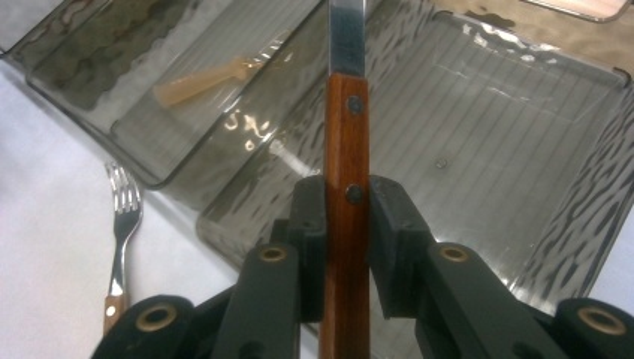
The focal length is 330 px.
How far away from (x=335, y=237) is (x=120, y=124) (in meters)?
0.283

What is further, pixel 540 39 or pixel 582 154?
pixel 540 39

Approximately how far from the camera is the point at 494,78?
9.67 inches

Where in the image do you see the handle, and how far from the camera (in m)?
[344, 127], 0.091 m

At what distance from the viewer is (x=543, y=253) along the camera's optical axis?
0.184 meters

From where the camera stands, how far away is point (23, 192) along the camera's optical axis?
0.287 meters

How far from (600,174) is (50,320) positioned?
0.371 metres

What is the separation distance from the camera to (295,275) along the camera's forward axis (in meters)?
0.061

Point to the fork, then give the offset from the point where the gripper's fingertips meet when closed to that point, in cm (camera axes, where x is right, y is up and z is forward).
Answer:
(123,217), offset (-16.3, -2.4, 14.5)

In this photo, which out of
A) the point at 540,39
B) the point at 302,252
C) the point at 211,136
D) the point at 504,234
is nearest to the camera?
the point at 302,252

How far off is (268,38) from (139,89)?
0.416 ft

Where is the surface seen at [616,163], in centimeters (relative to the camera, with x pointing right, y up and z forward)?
(15.1, 0.8, 16.2)

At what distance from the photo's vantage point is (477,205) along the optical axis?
0.703 feet

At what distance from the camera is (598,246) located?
13.2 cm

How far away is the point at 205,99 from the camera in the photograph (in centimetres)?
28.6

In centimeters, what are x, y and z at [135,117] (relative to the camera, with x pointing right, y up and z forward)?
(-16.4, 5.6, 29.3)

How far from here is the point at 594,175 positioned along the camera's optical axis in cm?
18.0

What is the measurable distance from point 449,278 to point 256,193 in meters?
0.145

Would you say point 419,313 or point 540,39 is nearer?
point 419,313
